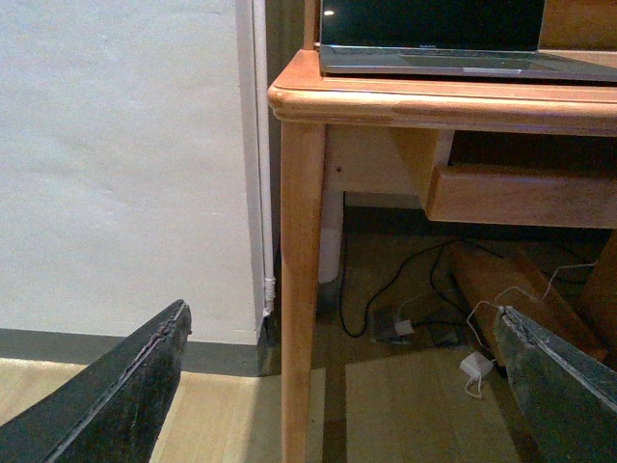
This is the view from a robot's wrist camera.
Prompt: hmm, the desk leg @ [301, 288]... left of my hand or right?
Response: left

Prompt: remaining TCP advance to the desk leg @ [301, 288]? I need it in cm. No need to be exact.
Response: 26

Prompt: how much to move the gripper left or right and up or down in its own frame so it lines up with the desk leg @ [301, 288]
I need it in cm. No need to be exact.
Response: left 2, down 19

